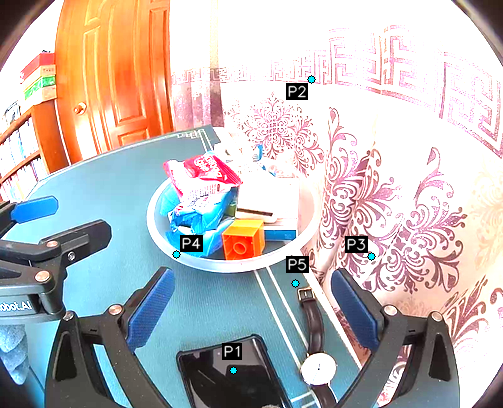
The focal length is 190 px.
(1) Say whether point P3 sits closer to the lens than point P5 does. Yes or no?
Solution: Yes.
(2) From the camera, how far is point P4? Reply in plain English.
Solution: Its depth is about 173mm.
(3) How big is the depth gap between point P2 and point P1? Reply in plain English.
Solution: Point P2 is 78mm farther back.
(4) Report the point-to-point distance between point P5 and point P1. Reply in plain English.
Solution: Estimated: 108mm.
